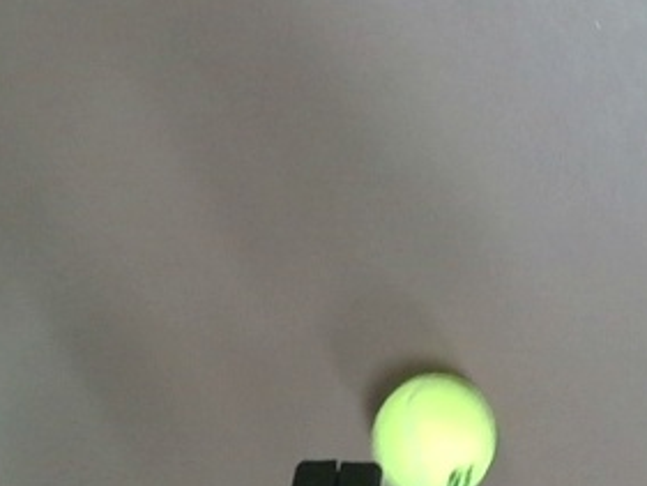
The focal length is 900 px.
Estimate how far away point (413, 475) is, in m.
0.43
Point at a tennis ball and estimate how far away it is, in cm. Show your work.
Pixel: (436, 436)
Edges: (371, 434), (496, 434)
Size in the image = 496 − 371 = 125 px
Real size ≈ 6.2 cm
Depth = focal length × real size / size in the image = 900 × 6.2 / 125 = 44.6 cm
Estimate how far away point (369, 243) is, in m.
0.47
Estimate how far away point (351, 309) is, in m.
0.48
